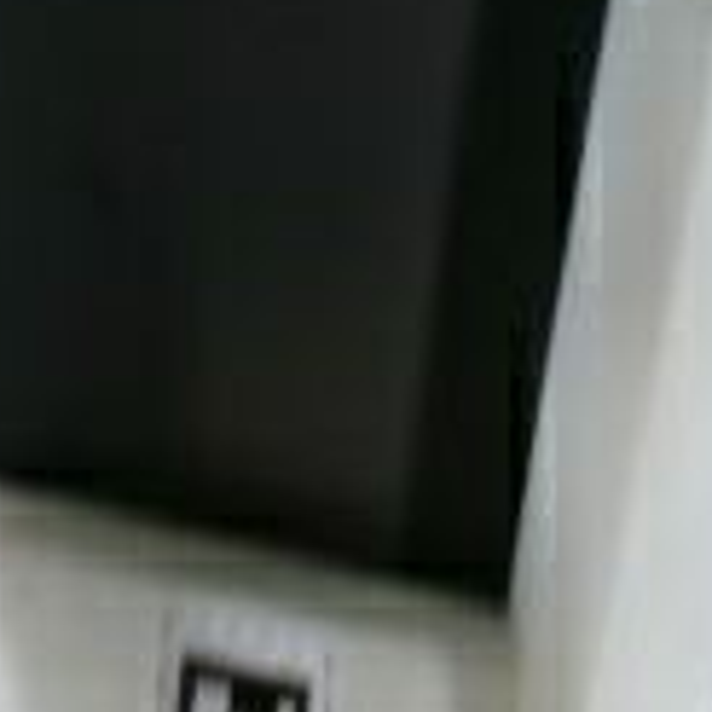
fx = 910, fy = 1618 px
[INFO] the spot at pixel <170, 31> to the spot at pixel <286, 552> dist (cm): 5
[INFO] measured depth of the spot at pixel <170, 31> (cm): 13
[INFO] the spot at pixel <211, 20> z-depth (cm): 13
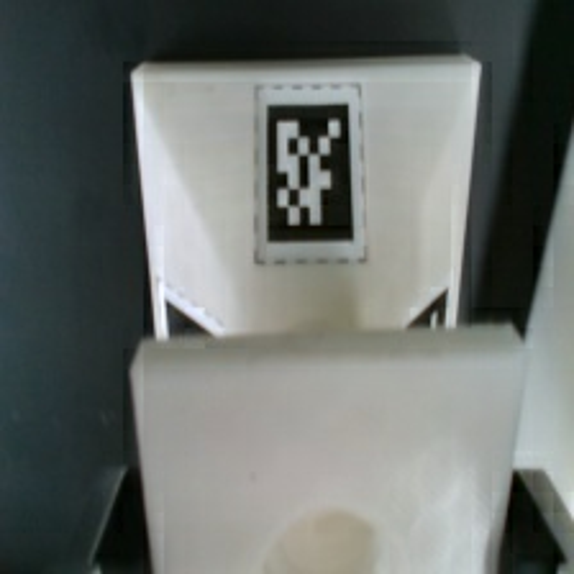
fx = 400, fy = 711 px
[INFO] the spot at pixel <167, 106> to the spot at pixel <272, 188> dist (cm): 3
[INFO] measured depth of the spot at pixel <518, 301> (cm): 13
[INFO] the spot at pixel <518, 37> z-depth (cm): 11
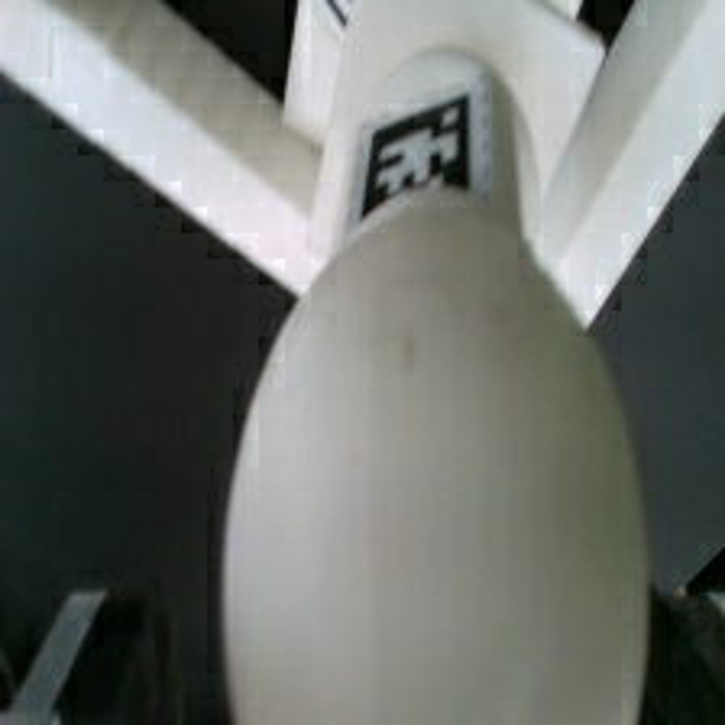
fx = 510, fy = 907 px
[INFO] the spot at pixel <4, 535> to the spot at pixel <11, 137> dist (cm): 19
[INFO] measured depth of the spot at pixel <244, 244> (cm): 19
[INFO] the spot at pixel <46, 205> z-depth (cm): 22
